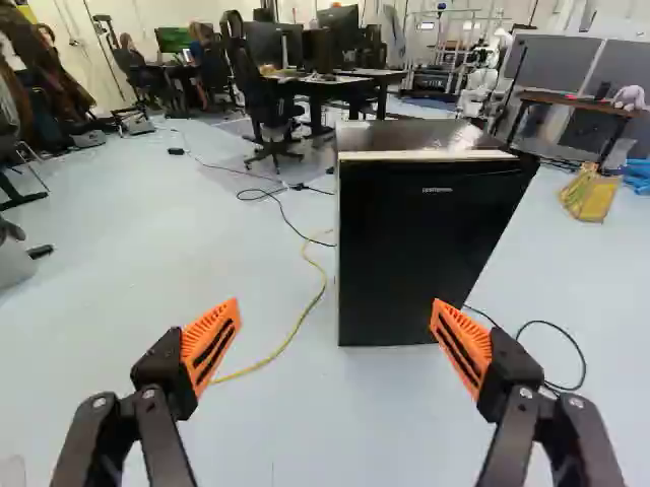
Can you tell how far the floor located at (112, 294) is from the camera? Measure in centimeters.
Depth: 125.1 centimeters.
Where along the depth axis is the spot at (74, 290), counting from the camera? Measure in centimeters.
It's 126.8 centimeters away.
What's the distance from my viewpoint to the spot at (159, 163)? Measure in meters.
Depth: 2.701 meters.
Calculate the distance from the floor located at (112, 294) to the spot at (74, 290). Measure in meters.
Around 0.232 meters, point to point.
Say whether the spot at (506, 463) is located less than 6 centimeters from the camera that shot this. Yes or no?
no
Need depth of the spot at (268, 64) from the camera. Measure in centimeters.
That's 220.1 centimeters.
